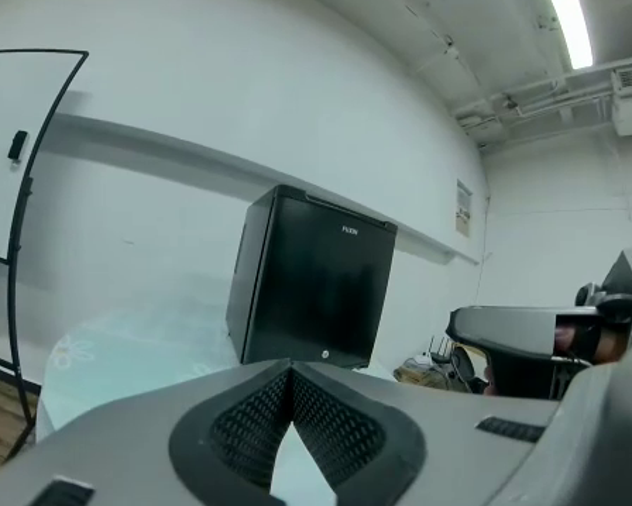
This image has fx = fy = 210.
Of the spot at pixel (241, 186) and the spot at pixel (241, 354), nearest the camera position is the spot at pixel (241, 354).
Seen from the camera, the spot at pixel (442, 310) lies further off than the spot at pixel (367, 175) by about 75 cm.
From the viewpoint of this photo, the spot at pixel (428, 224) is 162 cm away.
